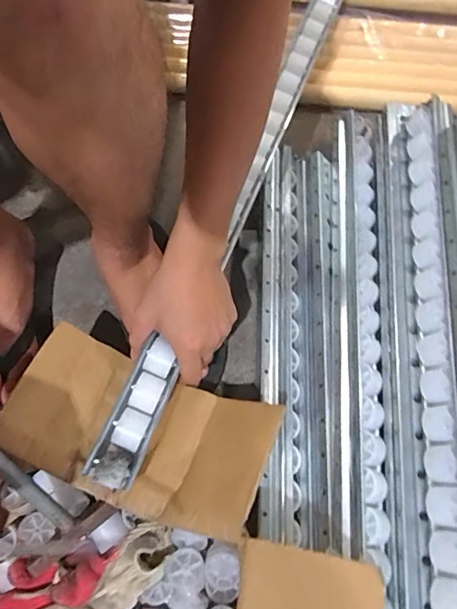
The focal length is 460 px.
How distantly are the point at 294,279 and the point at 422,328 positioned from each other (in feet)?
0.52

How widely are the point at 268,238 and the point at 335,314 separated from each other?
0.405 feet

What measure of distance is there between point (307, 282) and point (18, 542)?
1.362 feet

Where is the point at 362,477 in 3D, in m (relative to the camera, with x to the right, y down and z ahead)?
(0.130, 0.168, 0.443)

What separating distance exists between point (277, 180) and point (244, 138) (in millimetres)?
236

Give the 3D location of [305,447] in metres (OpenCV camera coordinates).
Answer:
(0.082, 0.153, 0.488)

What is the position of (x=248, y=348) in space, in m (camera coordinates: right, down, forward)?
(0.025, 0.054, 0.564)

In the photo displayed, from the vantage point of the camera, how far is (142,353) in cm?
43.5

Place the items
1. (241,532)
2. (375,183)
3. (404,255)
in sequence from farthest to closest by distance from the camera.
(375,183), (404,255), (241,532)

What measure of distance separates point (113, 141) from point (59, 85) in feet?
0.18

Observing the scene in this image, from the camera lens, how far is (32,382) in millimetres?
426

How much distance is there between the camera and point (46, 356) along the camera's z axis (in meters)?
0.44

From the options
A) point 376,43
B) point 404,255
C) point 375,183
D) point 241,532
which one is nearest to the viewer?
point 241,532

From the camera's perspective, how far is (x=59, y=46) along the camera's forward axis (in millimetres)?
187

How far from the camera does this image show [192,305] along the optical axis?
413mm

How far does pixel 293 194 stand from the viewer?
60.7 centimetres

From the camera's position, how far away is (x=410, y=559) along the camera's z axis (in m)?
0.41

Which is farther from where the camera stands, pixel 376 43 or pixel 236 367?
pixel 376 43

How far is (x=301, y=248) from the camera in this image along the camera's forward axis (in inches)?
22.74

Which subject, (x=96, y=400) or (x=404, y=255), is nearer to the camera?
(x=96, y=400)

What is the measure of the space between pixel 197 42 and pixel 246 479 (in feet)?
1.20

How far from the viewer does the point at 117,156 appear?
0.867 ft

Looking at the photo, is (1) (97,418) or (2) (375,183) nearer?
(1) (97,418)
